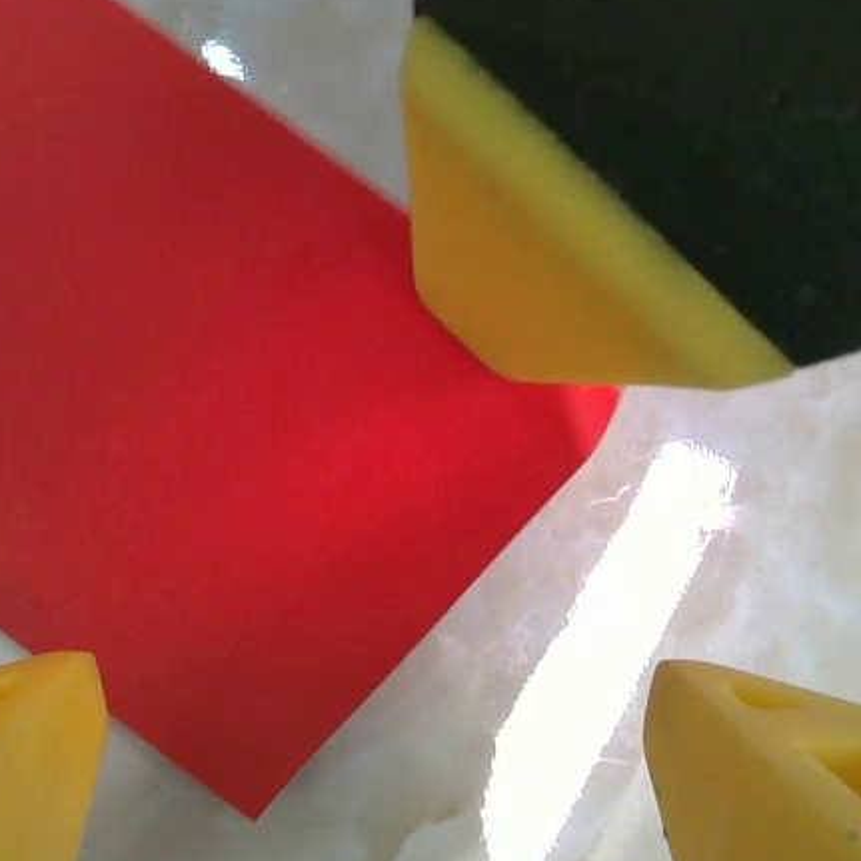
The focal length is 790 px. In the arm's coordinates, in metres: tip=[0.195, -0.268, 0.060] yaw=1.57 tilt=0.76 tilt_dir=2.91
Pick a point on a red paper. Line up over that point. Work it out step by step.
Red paper: at (88, 336)
Where the gripper would land: (318, 675)
Gap right in the image ≈ -0.044 m
Gap up in the image ≈ 0.060 m
Image right, in the arm's axes = (cos(yaw), sin(yaw)) = (cos(1.57), sin(1.57)) = (0.001, 1.000)
Image up, in the arm's axes = (-sin(yaw), cos(yaw)) = (-1.000, 0.001)
Move = gap right * image right + gap up * image up = -0.044 * (0.001, 1.000) + 0.060 * (-1.000, 0.001) = (-0.060, -0.044) m
Goal = tip + move = (0.195, -0.268) + (-0.060, -0.044) = (0.135, -0.312) m
Length of the move = sqrt((-0.060)^2 + (-0.044)^2) = 0.074 m
Already lined up (within 0.02 m)? 0.074 >= 0.02, so no
